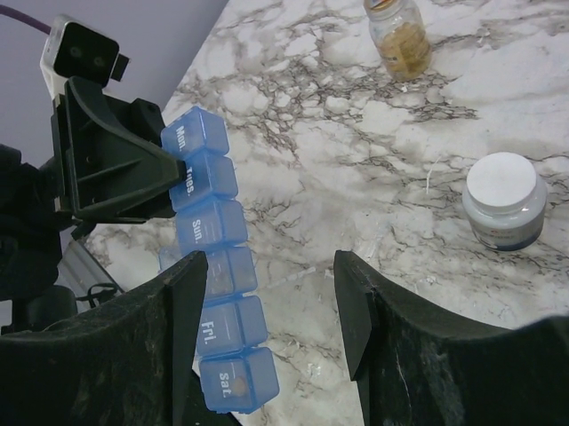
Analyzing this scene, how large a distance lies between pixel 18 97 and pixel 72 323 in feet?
2.094

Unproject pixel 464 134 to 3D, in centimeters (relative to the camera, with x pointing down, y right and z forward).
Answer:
(-7.7, 17.2, 33.5)

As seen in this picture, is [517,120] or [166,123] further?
[166,123]

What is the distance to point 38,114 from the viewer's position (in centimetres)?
57.2

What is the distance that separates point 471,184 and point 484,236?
56 mm

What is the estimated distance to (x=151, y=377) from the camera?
0.280 feet

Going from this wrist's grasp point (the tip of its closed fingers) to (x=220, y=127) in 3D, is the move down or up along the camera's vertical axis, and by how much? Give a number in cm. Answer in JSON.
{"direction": "up", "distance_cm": 7.1}

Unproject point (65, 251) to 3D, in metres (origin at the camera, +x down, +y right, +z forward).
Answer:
(0.072, -0.431, 0.676)

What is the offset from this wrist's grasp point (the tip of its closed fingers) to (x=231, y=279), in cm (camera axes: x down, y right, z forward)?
(1.6, -2.2, 3.6)

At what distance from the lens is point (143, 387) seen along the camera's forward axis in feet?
0.264

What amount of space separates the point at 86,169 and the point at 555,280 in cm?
34.4

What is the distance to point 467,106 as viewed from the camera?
0.343 meters

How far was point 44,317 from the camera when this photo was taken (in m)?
0.380

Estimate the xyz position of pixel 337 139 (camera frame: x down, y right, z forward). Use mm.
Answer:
(-89, 61, 416)

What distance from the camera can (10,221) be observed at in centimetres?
29.1

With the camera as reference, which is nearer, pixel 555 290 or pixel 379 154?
pixel 555 290

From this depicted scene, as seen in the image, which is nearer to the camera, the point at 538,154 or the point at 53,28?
the point at 53,28

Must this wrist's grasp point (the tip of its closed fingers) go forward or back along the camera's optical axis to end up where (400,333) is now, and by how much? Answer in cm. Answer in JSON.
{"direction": "back", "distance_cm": 7.9}

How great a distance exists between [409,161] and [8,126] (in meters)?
0.605

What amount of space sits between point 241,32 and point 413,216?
48.3 cm

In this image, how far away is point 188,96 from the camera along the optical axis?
643mm

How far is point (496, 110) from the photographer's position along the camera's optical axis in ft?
1.070

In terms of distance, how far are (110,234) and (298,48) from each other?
0.442 meters

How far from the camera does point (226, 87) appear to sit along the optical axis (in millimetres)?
585

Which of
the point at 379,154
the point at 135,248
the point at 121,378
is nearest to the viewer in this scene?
the point at 121,378

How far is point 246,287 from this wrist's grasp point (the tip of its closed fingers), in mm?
48

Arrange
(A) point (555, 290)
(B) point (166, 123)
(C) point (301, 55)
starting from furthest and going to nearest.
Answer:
(B) point (166, 123), (C) point (301, 55), (A) point (555, 290)
